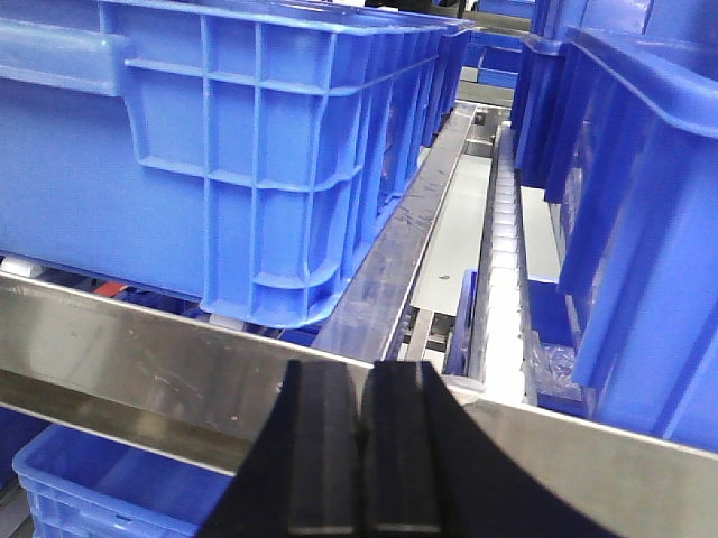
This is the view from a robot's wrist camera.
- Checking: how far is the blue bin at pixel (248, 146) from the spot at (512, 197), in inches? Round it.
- 18 inches
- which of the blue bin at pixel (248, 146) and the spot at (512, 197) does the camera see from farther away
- the spot at (512, 197)
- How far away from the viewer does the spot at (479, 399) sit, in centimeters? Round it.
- 25 centimeters
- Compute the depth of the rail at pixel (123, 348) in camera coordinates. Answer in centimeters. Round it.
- 30 centimeters
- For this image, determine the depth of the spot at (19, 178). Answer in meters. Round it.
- 0.31 meters
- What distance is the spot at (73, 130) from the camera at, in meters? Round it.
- 0.29 meters
